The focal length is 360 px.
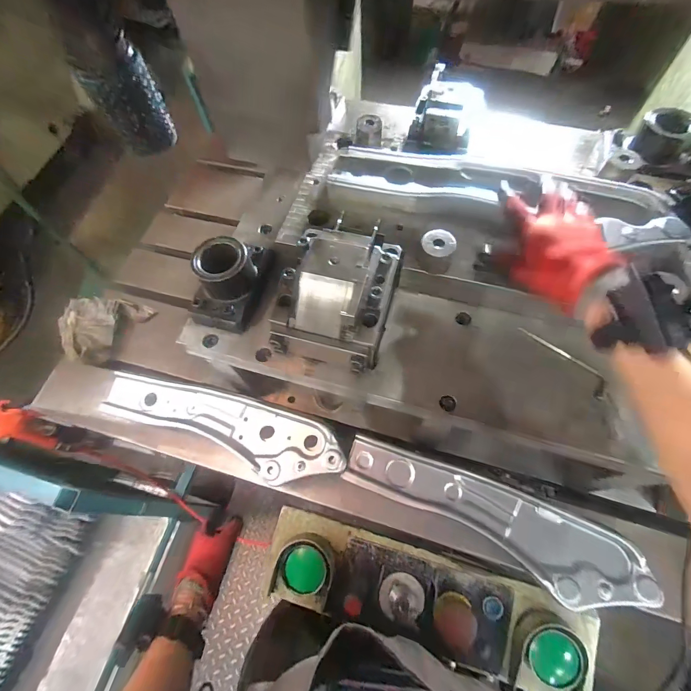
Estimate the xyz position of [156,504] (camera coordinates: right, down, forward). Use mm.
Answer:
(-521, 438, 996)

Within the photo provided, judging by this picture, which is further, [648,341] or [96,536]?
[96,536]

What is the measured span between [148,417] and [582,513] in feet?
2.486

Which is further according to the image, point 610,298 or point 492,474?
point 492,474

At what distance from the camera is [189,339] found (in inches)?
19.35

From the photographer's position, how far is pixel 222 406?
621mm

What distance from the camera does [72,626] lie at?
35.37 inches

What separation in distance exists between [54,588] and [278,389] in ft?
2.732

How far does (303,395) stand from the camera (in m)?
0.663

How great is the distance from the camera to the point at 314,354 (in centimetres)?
61.3

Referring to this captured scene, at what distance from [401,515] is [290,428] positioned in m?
0.231

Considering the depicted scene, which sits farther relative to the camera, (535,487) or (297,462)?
(535,487)

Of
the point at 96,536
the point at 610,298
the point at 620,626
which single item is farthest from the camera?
the point at 96,536

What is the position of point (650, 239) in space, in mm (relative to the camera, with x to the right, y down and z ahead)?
(365, -127, 433)

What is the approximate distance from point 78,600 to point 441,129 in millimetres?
1331

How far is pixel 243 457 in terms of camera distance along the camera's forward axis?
23.25 inches

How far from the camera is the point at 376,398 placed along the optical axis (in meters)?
0.643

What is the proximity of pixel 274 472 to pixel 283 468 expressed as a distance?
0.051 feet

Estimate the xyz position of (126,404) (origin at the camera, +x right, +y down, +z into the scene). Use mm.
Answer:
(-387, 105, 640)

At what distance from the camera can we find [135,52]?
26.1cm

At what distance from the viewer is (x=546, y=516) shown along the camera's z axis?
523mm

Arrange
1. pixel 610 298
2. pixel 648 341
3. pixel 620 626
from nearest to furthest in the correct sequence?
pixel 648 341 < pixel 610 298 < pixel 620 626

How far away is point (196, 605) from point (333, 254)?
1.602 ft
